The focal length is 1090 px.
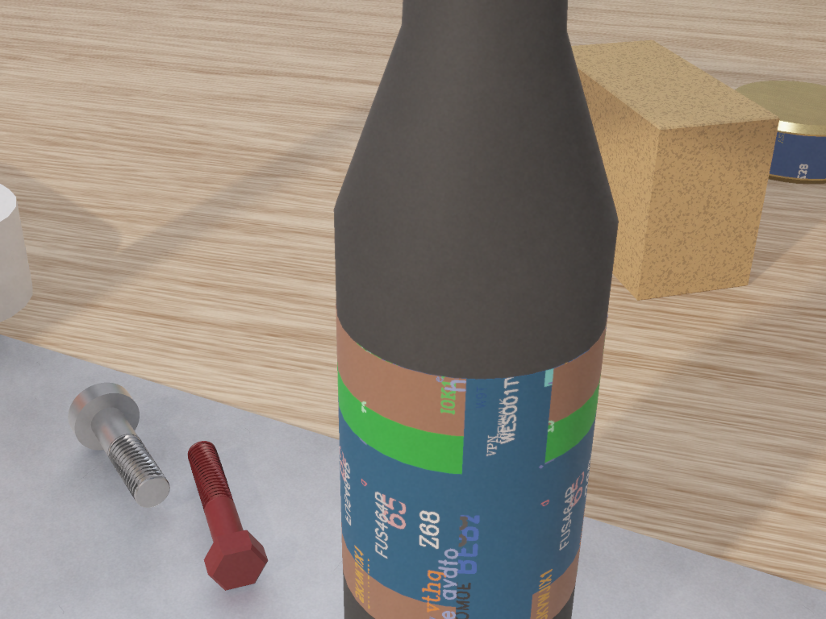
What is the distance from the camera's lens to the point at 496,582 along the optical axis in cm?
24.5

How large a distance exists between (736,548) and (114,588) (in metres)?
0.197

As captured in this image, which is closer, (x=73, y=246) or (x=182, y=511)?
(x=182, y=511)

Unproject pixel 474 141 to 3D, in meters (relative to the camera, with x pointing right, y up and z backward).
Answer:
(0.011, 0.031, -0.201)

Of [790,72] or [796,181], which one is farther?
[790,72]

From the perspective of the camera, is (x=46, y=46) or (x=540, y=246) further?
(x=46, y=46)

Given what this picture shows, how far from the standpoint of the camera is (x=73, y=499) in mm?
359

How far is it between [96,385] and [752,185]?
292 mm

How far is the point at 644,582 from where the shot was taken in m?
0.330

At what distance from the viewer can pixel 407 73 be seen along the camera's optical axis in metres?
0.206

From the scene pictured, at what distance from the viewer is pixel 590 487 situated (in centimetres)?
38.3

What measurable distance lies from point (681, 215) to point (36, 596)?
1.003 feet

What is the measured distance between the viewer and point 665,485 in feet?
1.261

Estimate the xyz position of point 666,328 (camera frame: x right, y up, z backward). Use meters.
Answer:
(0.111, -0.008, -0.477)

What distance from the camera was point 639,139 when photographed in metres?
0.475

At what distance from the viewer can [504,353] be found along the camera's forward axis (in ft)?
0.704

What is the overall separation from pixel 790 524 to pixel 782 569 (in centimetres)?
2.3
